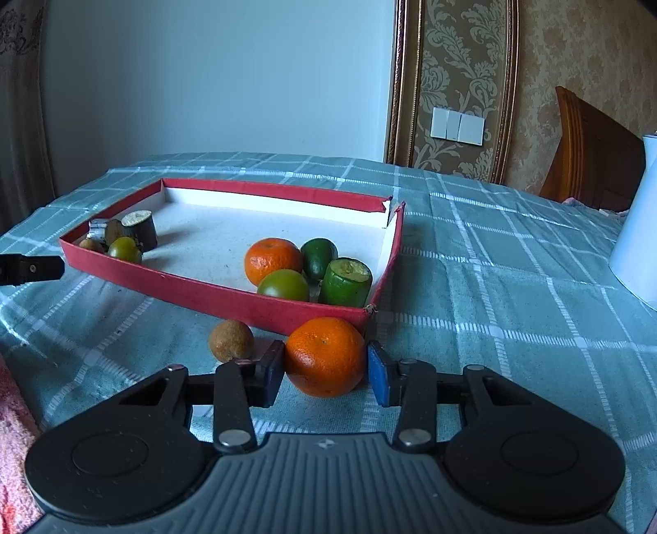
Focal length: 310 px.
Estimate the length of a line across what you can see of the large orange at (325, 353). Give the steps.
Actual size ≈ 4.2 cm
Endpoints: (325, 317), (325, 397)
Size in the image = 397 − 317 = 80 px
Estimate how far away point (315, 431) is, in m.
0.142
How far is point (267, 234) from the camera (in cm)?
31.6
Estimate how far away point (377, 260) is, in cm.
28.4
